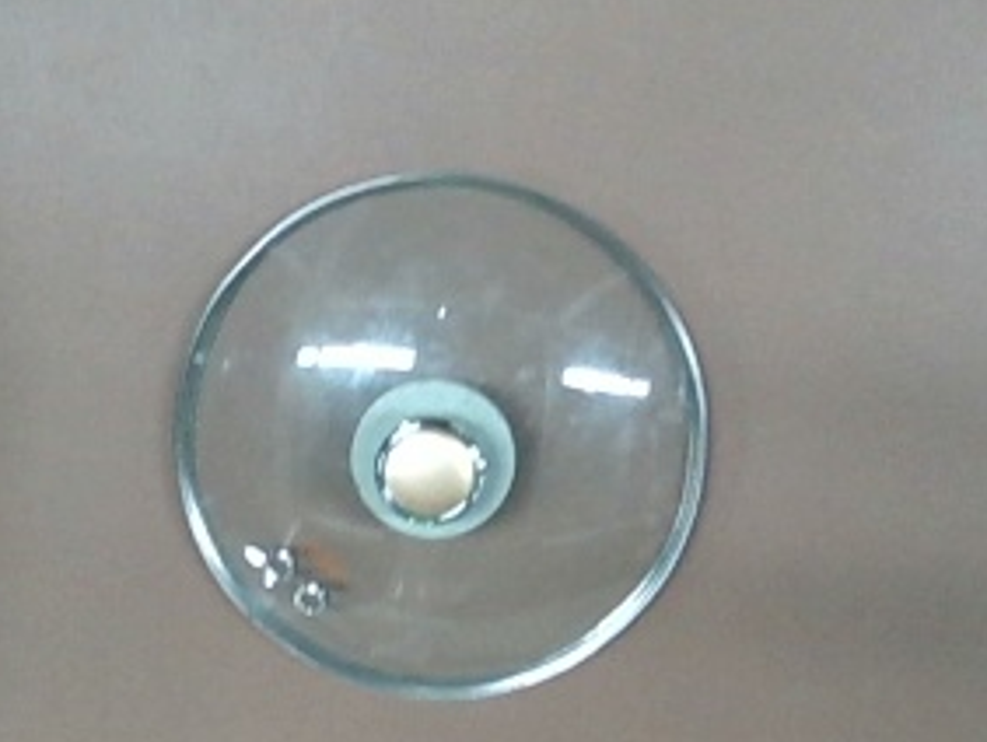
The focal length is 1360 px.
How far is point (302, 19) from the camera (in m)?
0.59
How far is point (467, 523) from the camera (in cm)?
57.7
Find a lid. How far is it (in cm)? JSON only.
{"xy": [442, 435], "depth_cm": 55.9}
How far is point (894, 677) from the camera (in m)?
0.63
